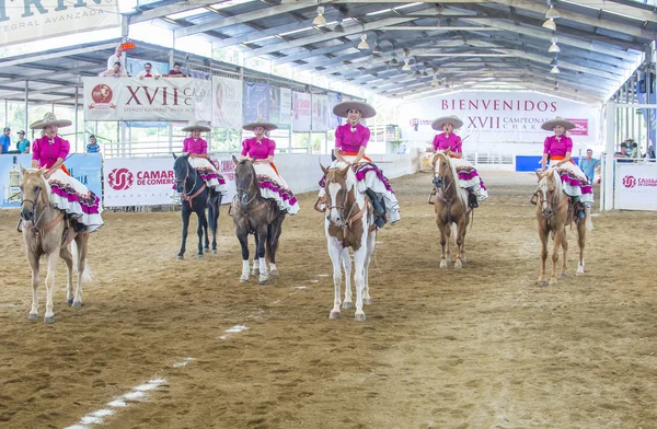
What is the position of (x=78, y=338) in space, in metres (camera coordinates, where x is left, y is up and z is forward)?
(2.28, -1.13, 7.38)

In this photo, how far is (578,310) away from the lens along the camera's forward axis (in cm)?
845

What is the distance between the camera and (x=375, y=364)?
6.43m

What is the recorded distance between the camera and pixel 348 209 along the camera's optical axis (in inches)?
321

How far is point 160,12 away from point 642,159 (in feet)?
43.1

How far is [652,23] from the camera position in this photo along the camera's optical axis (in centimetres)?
2306

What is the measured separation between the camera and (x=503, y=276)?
10.9m

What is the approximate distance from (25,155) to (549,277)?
1441 centimetres

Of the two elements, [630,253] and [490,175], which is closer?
[630,253]

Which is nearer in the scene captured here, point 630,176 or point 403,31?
point 630,176

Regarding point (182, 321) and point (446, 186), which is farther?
point (446, 186)

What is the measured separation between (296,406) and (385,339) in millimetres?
2090

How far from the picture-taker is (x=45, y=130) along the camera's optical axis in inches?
338

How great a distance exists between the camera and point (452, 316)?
8.34 metres

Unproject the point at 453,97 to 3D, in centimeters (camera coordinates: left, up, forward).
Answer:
(-847, 788, 5475)

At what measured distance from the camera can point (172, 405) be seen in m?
5.39

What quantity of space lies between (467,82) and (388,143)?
379 inches

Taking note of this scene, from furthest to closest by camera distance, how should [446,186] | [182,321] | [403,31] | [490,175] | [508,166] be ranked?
[508,166] > [490,175] > [403,31] > [446,186] > [182,321]

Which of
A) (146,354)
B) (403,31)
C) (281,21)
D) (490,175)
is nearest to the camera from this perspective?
(146,354)

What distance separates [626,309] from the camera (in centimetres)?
848

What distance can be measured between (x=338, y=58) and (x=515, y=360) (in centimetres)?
3097

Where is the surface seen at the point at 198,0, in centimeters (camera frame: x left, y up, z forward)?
(348, 574, 2172)

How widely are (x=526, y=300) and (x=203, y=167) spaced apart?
6.11 meters
